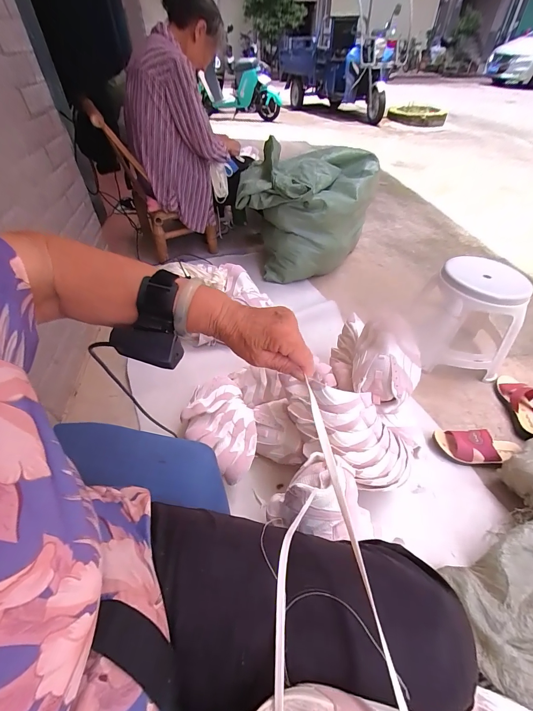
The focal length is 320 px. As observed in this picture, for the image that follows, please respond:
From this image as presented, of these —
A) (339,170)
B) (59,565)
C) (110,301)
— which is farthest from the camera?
(339,170)

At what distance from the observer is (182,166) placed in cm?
120.9

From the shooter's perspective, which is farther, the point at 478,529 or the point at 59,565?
the point at 478,529

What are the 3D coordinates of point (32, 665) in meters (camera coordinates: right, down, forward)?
(-0.107, 0.143, 0.145)

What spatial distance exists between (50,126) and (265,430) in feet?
3.463

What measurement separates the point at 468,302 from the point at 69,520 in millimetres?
1052

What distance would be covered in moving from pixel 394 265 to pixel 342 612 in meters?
1.597

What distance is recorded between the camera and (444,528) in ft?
2.406

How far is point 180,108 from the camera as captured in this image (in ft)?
3.510

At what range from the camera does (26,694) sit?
0.463 feet

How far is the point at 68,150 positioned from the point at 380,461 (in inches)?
51.73

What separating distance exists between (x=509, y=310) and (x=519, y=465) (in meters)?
0.411

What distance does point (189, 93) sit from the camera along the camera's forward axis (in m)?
1.034

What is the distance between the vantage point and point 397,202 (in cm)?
203.1

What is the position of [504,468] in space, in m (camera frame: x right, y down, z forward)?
(0.572, 0.271, 0.759)

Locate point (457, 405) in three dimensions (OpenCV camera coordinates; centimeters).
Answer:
(59.3, 15.6, 98.1)

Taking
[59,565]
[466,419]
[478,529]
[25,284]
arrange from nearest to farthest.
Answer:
[59,565], [25,284], [478,529], [466,419]

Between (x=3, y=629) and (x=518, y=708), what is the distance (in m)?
0.437

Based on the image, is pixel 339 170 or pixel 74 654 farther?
pixel 339 170

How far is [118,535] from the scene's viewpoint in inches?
10.65

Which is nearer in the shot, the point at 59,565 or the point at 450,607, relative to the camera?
the point at 59,565

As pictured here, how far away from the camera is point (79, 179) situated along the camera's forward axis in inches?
43.20

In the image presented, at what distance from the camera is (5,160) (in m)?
0.732
